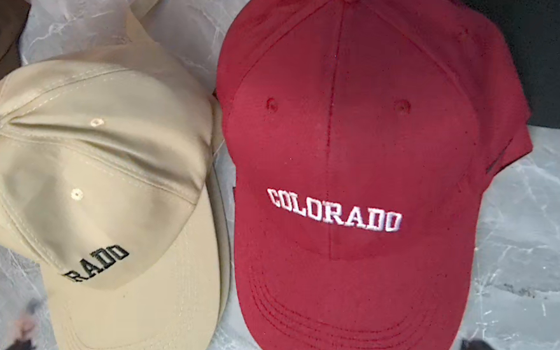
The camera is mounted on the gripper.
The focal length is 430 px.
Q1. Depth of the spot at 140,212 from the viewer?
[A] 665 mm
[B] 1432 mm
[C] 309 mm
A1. [C]

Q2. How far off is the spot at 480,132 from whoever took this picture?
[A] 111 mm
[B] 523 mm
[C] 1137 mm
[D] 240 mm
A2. [D]

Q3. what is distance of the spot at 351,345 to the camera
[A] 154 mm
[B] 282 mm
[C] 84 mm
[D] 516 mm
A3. [B]

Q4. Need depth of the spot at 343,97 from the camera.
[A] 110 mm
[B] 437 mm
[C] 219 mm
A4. [C]

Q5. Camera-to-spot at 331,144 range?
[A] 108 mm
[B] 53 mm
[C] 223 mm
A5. [C]

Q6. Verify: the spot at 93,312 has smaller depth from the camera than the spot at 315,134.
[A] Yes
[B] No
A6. [B]

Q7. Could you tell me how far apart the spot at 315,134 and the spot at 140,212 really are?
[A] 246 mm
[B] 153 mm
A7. [B]

